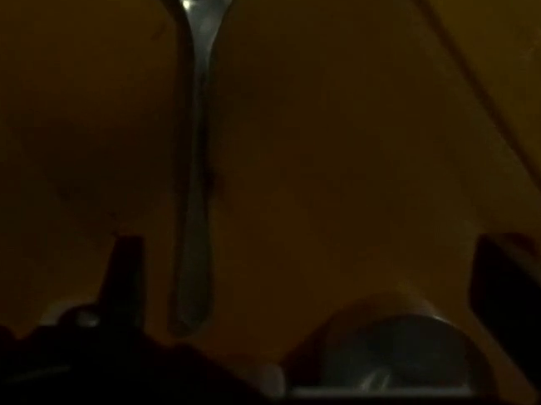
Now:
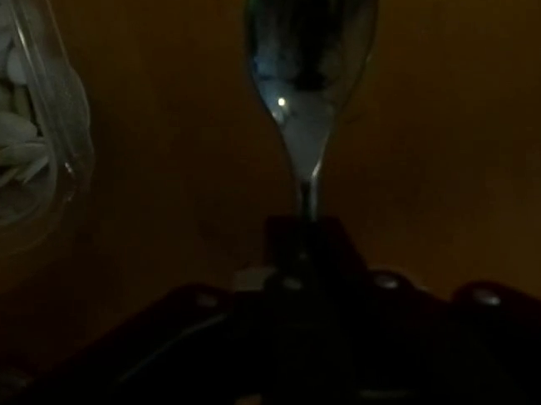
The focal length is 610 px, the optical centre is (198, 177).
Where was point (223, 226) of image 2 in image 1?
[76, 179]
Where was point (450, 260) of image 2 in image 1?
[302, 136]
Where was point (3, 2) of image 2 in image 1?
out of view
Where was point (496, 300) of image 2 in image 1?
on the gripper
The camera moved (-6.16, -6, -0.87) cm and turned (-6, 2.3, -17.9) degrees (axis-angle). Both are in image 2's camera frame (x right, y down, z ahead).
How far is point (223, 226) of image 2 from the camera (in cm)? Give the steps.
In image 1: (76, 179)
Lens distortion: small
With the camera's turn undone = (76, 179) rotated by (6, -2.3, 17.9) degrees = (65, 73)
Disparity in x = 65 - 223 = -158 px
Pixels from centre = 65 - 198 = -133 px
Depth = (focal length * move right - pixels from centre * move ahead) / disparity = (610 * (-6.16) - (-133) * (-0.87)) / (-158) = (-3757.6 - 115.71) / (-158) = -3873.31 / (-158) = 24.5 cm
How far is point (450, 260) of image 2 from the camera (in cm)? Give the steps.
In image 1: (302, 136)
Lens distortion: small
With the camera's turn undone = (302, 136) rotated by (6, -2.3, 17.9) degrees = (296, 103)
Disparity in y = 103 - 260 = -157 px
Pixels from centre = 103 - 177 = -74 px
Depth = (focal length * move down - pixels from centre * move ahead) / disparity = (610 * (-6) - (-74) * (-0.87)) / (-157) = (-3660 - 64.38) / (-157) = -3724.38 / (-157) = 23.7 cm
